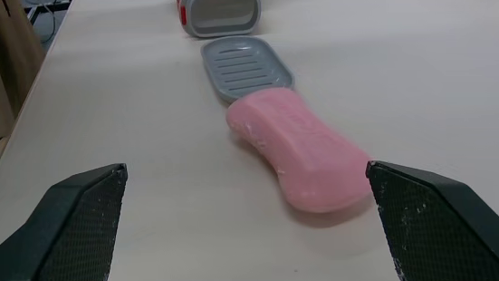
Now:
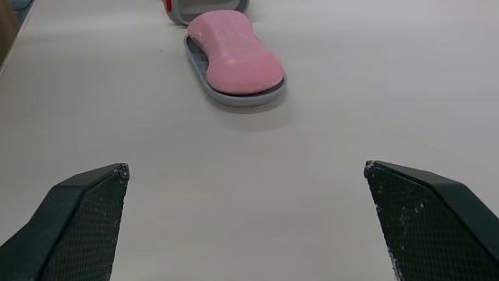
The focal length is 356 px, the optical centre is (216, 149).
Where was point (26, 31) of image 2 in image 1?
[53, 54]
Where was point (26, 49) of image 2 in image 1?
[57, 68]
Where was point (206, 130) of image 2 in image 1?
[222, 128]
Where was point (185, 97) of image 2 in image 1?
[201, 101]
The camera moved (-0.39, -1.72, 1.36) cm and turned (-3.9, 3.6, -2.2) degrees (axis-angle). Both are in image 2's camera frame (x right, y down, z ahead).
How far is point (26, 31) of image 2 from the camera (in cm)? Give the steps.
Same point in image 1: (53, 54)
Lens distortion: small
With the camera's turn undone = (53, 54) rotated by (3.9, -3.6, 2.2) degrees = (26, 17)
Parallax in y = 17 - 31 = -14 px
Pixels from centre = 17 - 149 = -132 px
Depth = (focal length · move down - pixels from centre · move ahead) / parallax = (356 · (-1.72) - (-132) · 1.36) / (-14) = (-612.32 - (-179.52)) / (-14) = -432.8 / (-14) = 30.9 cm
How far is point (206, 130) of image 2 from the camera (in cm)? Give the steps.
Same point in image 1: (222, 128)
Lens distortion: small
With the camera's turn undone = (222, 128) rotated by (3.9, -3.6, 2.2) degrees = (201, 103)
Parallax in y = 103 - 130 = -27 px
Pixels from centre = 103 - 149 = -46 px
Depth = (focal length · move down - pixels from centre · move ahead) / parallax = (356 · (-1.72) - (-46) · 1.36) / (-27) = (-612.32 - (-62.56)) / (-27) = -549.76 / (-27) = 20.4 cm
